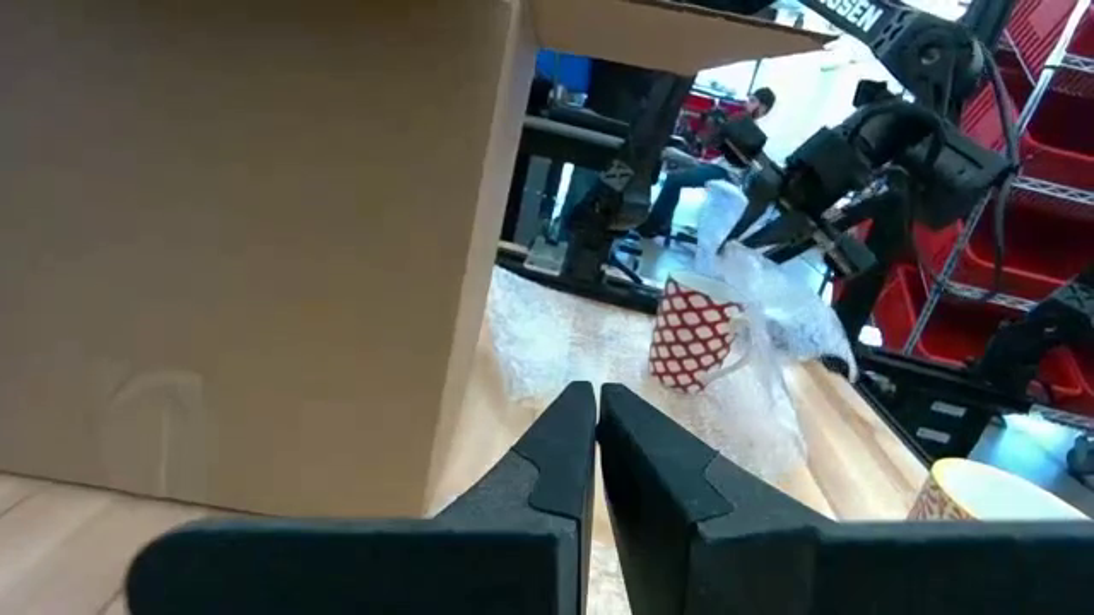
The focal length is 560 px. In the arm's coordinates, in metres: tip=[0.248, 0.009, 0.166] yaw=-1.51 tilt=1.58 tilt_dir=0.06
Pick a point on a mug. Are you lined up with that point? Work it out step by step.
Mug: at (701, 327)
Where the gripper would land if lowered vertically: below the image
Gap right in the image ≈ 0.147 m
Gap up in the image ≈ 0.366 m
Image right, in the arm's axes = (cos(yaw), sin(yaw)) = (cos(-1.51), sin(-1.51)) = (0.061, -0.998)
Image up, in the arm's axes = (-sin(yaw), cos(yaw)) = (0.998, 0.061)
Move = gap right × image right + gap up × image up = 0.147 × (0.061, -0.998) + 0.366 × (0.998, 0.061) = (0.374, -0.124) m
Target = tip + move = (0.248, 0.009) + (0.374, -0.124) = (0.622, -0.115) m
Distance to move = √(0.374² + (-0.124)²) = 0.394 m
Lined up (within 0.02 m)? 0.394 ≥ 0.02, so no
